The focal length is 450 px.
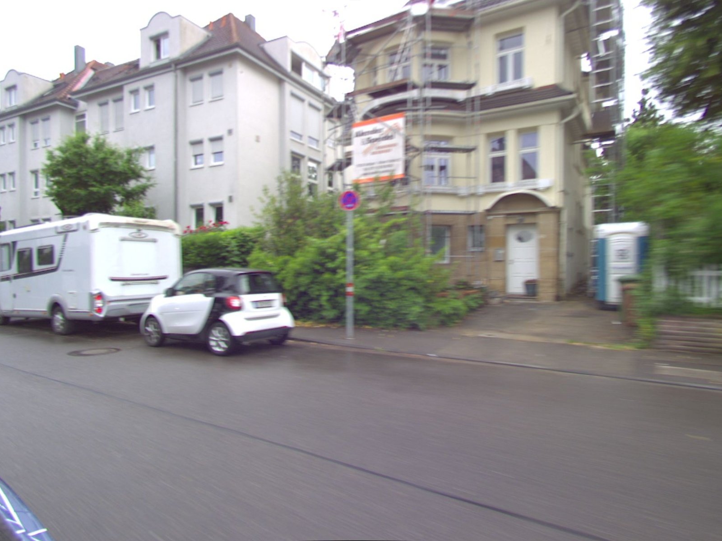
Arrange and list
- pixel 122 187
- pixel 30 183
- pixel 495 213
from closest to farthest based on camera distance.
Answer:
pixel 495 213, pixel 122 187, pixel 30 183

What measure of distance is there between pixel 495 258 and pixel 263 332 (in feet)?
30.5

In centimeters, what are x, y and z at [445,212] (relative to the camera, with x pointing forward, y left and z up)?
(1440, -271, 180)

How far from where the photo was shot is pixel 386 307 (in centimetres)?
1028

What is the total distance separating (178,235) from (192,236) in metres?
3.01

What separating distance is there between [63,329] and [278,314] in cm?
534

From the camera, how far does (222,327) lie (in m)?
7.77

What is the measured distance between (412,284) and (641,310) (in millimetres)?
4367

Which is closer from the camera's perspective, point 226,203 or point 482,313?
point 482,313

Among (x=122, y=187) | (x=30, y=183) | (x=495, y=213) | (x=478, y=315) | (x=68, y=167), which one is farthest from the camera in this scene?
(x=30, y=183)

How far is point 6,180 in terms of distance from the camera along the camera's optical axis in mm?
27063

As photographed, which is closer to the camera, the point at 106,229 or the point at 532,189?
the point at 106,229

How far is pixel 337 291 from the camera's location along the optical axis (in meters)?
10.9

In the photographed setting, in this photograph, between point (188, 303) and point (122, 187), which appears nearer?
point (188, 303)

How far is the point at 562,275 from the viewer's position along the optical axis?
1421 centimetres

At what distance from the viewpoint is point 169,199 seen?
67.5 ft

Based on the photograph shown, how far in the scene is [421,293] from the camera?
10559mm

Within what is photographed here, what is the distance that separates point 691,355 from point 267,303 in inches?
282

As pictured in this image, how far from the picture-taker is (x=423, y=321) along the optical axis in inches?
394

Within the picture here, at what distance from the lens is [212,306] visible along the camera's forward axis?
25.7 ft

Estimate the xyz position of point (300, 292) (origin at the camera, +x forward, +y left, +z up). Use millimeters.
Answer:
(11254, 1515, -537)

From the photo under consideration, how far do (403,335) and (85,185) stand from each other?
1533cm

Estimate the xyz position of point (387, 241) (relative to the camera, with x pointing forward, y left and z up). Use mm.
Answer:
(10998, -643, 675)
